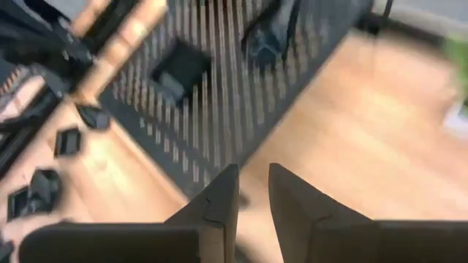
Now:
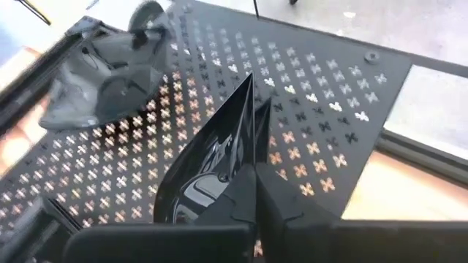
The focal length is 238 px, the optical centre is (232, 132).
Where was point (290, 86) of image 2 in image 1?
out of view
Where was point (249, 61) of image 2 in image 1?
out of view
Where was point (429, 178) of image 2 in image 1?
[435, 60]
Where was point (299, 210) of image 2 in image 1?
on the gripper
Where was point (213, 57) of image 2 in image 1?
out of view
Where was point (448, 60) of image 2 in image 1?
out of view
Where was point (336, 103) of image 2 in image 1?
out of view
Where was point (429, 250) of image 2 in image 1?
on the gripper
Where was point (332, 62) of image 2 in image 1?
out of view
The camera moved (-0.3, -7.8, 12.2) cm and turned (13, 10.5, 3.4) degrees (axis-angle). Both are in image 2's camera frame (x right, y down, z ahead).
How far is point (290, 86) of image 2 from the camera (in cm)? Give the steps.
Same point in image 1: out of view, so can't triangulate
Depth ≈ 16.4 cm
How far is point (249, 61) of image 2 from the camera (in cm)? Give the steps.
Same point in image 1: out of view, so can't triangulate
Depth ≈ 18.3 cm
